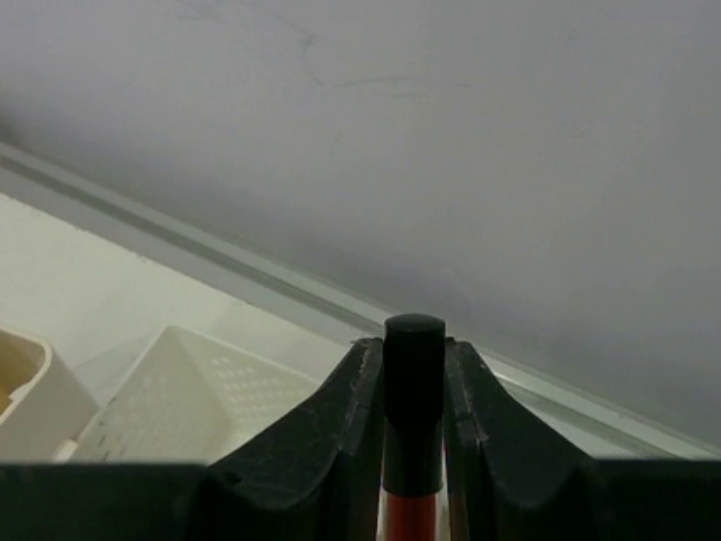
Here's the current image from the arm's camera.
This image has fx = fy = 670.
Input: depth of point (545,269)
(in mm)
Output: 349 mm
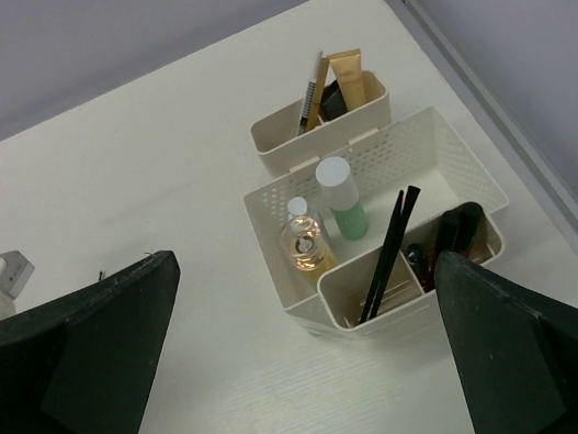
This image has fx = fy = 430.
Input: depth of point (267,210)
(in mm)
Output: 429 mm
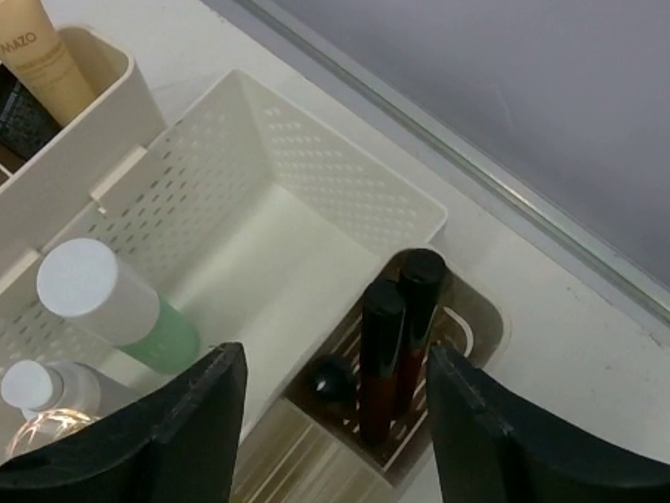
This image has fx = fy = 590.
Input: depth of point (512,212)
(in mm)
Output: 357 mm
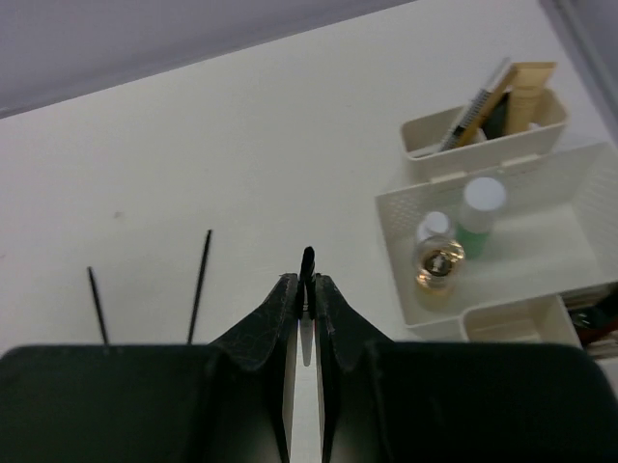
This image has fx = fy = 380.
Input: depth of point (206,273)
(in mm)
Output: 461 mm
